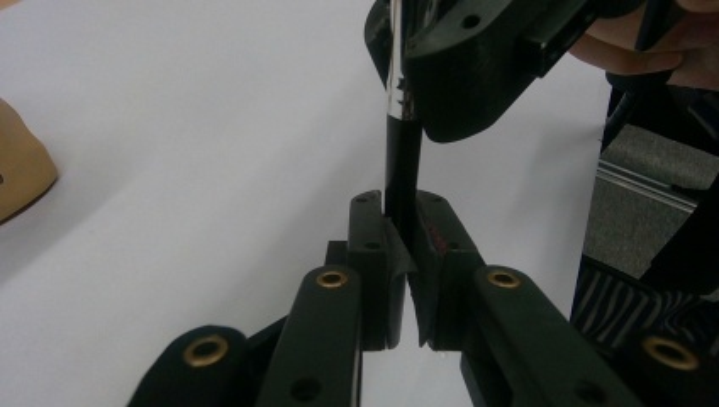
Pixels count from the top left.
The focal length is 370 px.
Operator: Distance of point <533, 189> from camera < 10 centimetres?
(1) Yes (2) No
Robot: 2
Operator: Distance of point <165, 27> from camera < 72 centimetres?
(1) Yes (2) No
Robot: 1
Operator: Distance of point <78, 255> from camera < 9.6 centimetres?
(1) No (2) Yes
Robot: 1
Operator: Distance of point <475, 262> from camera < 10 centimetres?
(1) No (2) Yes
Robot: 2
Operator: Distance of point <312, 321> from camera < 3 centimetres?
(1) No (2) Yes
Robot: 1
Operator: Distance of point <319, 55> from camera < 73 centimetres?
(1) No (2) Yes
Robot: 2
